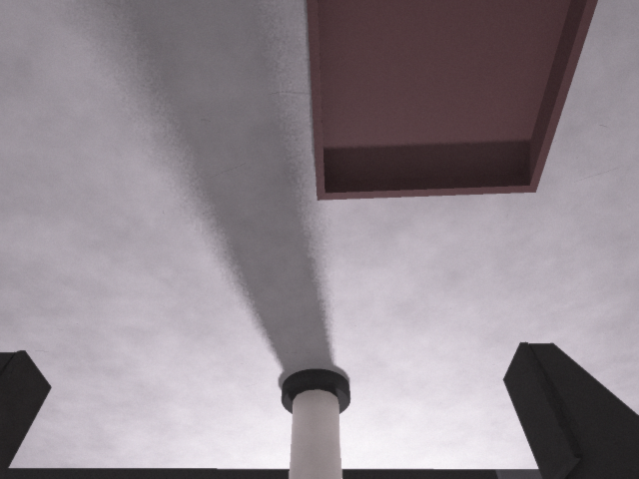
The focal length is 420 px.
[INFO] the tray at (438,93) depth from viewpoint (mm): 314
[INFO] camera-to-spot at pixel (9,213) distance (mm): 382
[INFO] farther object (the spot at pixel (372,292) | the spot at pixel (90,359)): spot at pixel (90,359)
